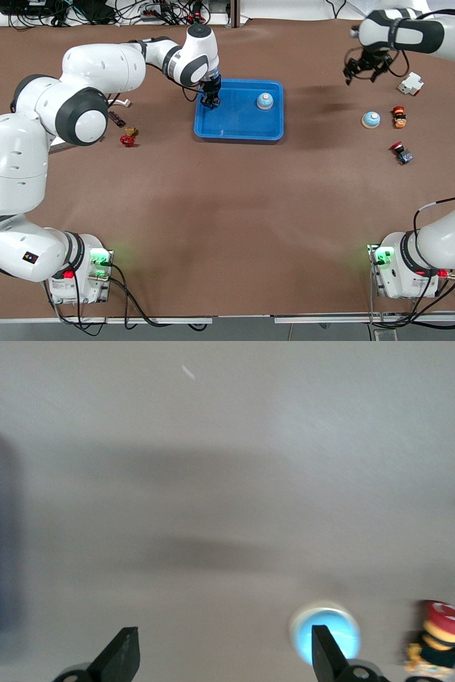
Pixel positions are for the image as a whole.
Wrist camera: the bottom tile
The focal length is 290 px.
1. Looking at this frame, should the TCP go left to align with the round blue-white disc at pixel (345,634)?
No.
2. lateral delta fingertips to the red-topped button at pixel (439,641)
Right by 7.6 in.
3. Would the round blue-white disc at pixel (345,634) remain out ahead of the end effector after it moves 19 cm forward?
No.
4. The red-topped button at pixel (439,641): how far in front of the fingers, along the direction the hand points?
3.9 in.
